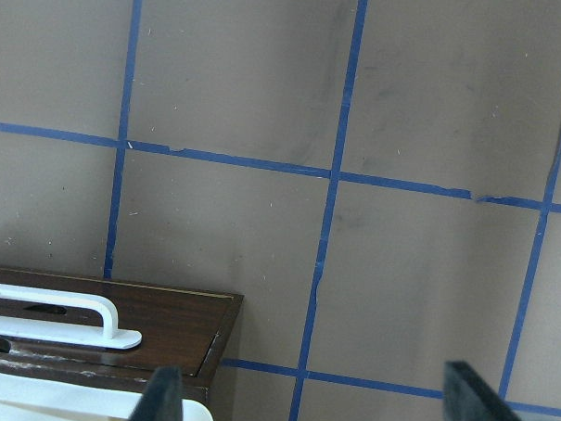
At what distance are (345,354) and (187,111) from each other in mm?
336

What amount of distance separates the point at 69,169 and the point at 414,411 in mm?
497

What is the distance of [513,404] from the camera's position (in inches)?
20.08

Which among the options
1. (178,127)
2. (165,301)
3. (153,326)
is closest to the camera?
(153,326)

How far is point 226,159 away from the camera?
488 mm

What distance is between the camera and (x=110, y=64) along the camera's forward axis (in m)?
0.480

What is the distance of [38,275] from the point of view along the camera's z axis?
0.489 meters

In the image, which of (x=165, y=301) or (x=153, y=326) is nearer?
(x=153, y=326)

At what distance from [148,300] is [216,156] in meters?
0.174

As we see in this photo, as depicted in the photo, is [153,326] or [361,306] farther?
[361,306]

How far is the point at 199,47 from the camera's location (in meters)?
0.475

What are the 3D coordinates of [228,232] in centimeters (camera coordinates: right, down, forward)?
(-6.0, 2.5, 49.7)

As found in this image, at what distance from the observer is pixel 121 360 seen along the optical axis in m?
0.321

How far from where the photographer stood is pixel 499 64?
46.7 cm

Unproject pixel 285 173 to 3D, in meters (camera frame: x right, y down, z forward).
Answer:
(0.005, -0.041, 0.488)

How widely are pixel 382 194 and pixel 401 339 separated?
0.570 feet

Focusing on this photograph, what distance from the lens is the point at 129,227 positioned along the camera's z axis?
1.640 feet

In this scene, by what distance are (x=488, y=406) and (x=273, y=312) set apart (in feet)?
1.325

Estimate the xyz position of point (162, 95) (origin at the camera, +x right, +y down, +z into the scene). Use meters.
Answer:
(-0.132, -0.129, 0.482)

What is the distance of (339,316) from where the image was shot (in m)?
0.505

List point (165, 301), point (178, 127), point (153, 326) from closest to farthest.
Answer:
point (153, 326), point (165, 301), point (178, 127)

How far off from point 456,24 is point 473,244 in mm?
241
